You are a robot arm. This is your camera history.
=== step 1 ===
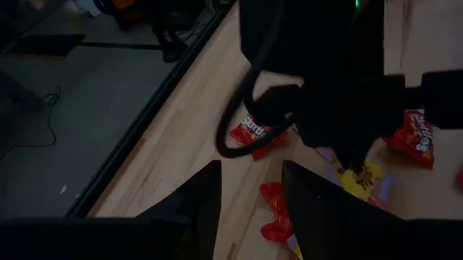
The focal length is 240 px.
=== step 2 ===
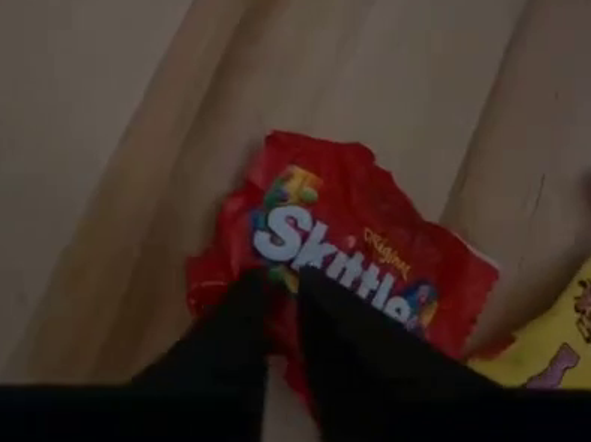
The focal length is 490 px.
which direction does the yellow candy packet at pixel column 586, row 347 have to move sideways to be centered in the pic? left
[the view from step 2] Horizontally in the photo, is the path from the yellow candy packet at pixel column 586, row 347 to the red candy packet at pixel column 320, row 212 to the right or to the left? left
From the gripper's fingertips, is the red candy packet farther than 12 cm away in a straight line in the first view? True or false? True.
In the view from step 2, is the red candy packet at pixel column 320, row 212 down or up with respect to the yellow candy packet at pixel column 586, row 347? up
